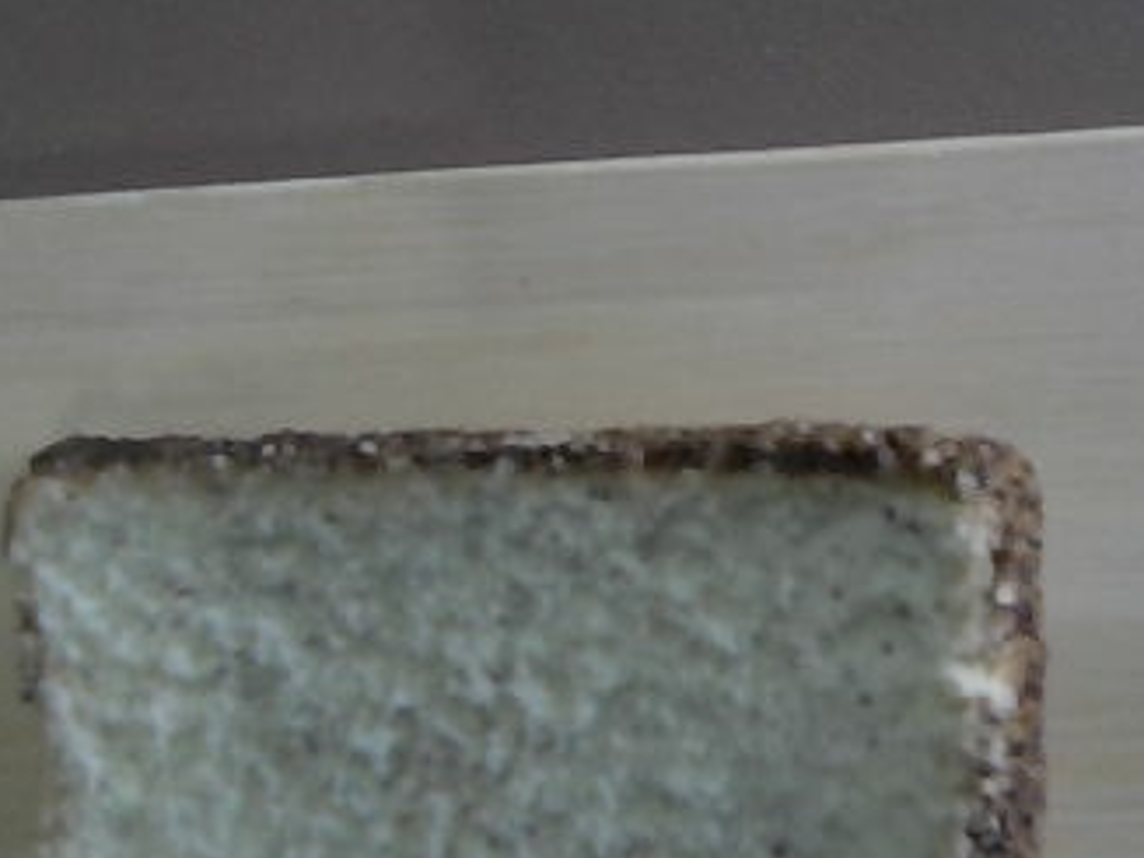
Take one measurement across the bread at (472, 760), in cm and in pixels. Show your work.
True span ≈ 8.4 cm
Endpoints: (55, 769), (1041, 749)
Apparent span = sqrt((1041 - 55)^2 + (769 - 749)^2) = 986 px
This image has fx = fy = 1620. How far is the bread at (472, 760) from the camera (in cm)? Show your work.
Distance from the camera = focal length * true span / apparent span = 1620 * 8.4 / 986 = 13.8 cm
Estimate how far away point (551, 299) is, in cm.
18.5
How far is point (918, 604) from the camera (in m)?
0.13
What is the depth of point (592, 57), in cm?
20.0
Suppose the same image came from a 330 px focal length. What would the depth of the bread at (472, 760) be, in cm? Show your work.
Distance from the camera = focal length * true span / apparent span = 330 * 8.4 / 986 = 2.8 cm
